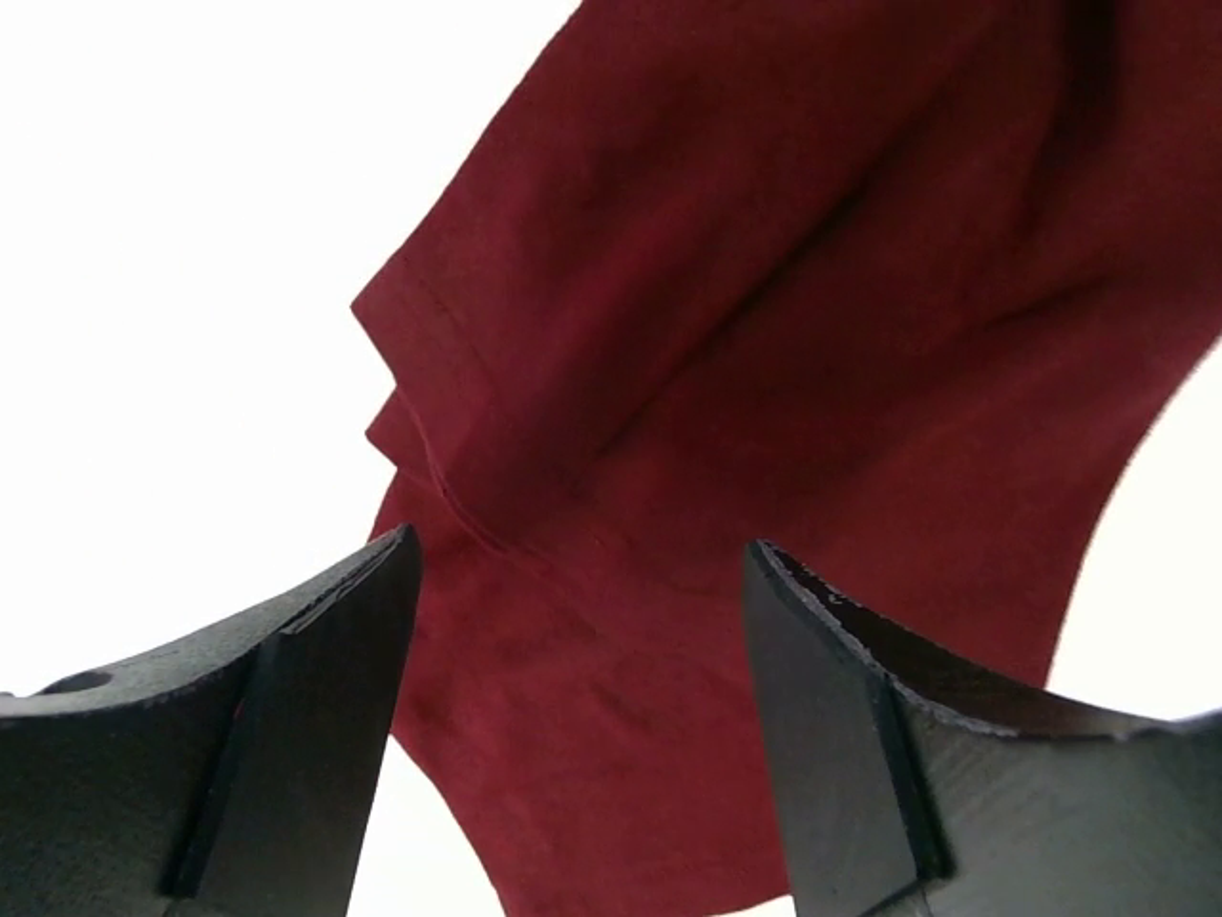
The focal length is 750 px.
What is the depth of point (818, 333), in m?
0.16
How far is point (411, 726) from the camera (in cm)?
21.8
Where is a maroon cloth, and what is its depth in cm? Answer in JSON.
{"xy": [846, 281], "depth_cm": 15.5}
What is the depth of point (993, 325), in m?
0.16
